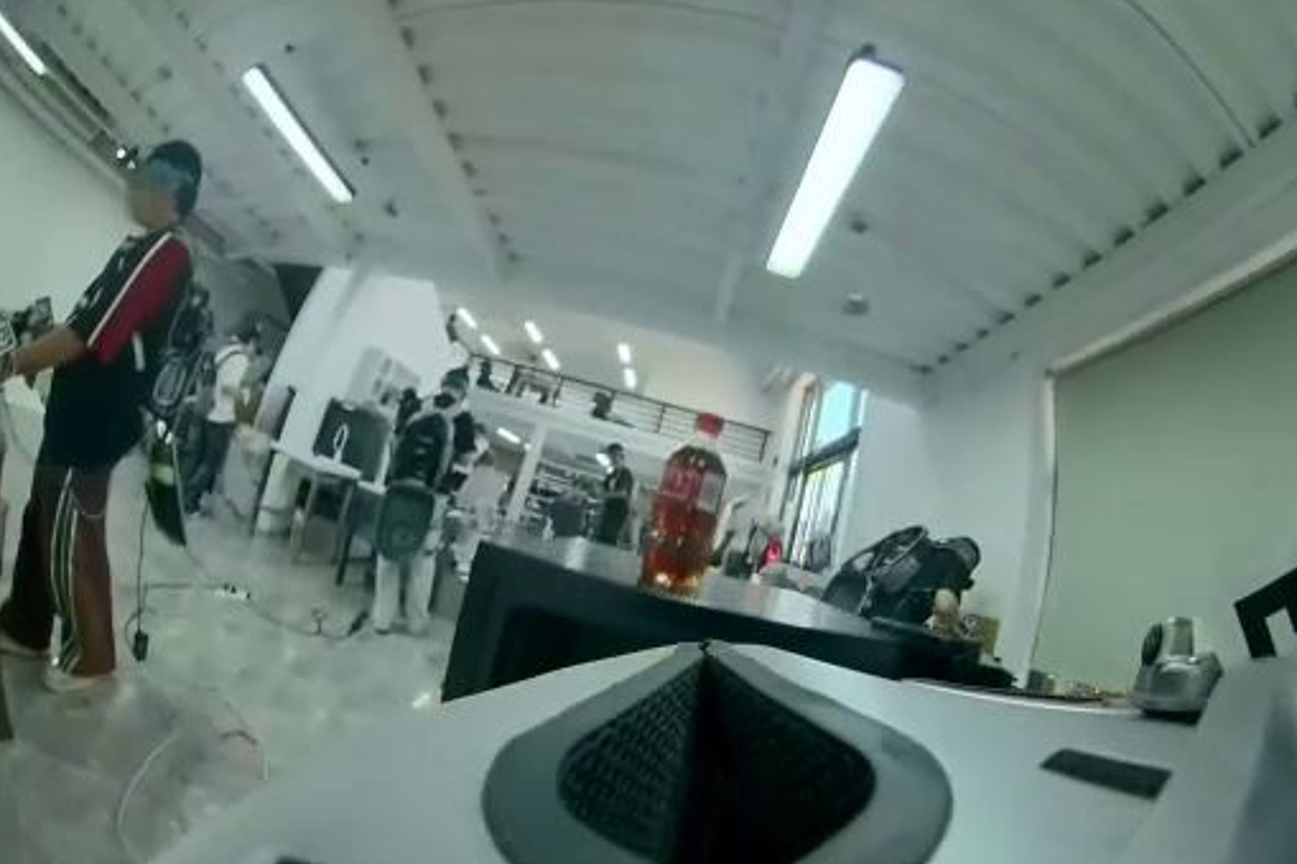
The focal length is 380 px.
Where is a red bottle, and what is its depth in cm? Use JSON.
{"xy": [681, 518], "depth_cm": 32.9}
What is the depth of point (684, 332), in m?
2.974
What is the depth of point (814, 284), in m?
2.446
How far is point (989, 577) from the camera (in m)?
1.915
